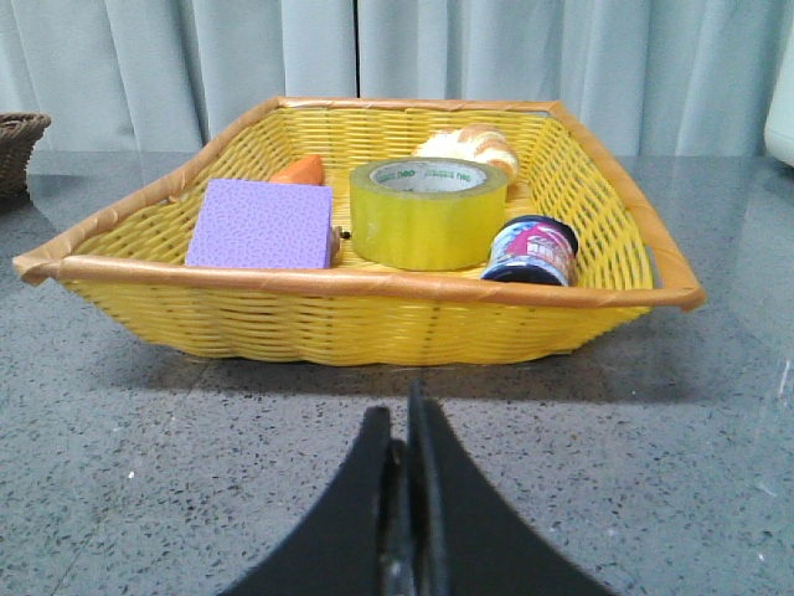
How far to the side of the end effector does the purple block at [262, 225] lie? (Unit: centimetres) 6.5 centimetres left
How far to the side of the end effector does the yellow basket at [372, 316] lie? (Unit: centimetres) 1.3 centimetres left
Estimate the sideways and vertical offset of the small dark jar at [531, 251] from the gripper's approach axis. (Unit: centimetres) 6.4 centimetres right; 2.0 centimetres down
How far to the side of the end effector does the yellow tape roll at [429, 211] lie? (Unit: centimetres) 1.8 centimetres right
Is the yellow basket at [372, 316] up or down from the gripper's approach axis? down
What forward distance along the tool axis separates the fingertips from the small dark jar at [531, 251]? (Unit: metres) 0.191 metres
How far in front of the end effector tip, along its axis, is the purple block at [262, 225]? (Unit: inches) 6.9 inches
